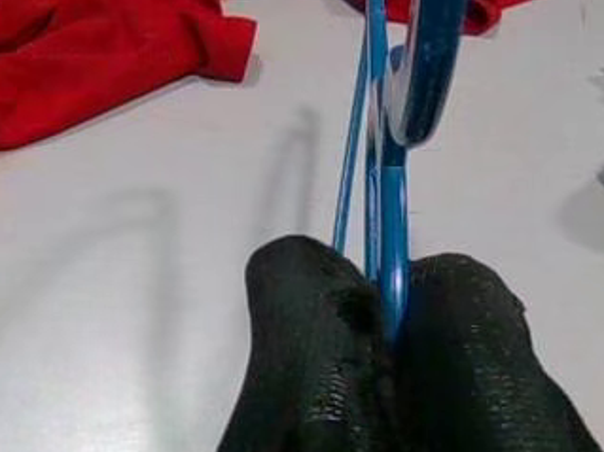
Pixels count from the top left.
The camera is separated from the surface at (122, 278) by 25.7 centimeters.
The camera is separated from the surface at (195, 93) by 36.8 centimeters.
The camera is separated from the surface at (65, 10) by 39.0 centimeters.
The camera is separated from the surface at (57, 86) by 35.0 centimeters.
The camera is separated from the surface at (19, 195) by 29.1 centimeters.
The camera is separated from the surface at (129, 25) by 39.5 centimeters.
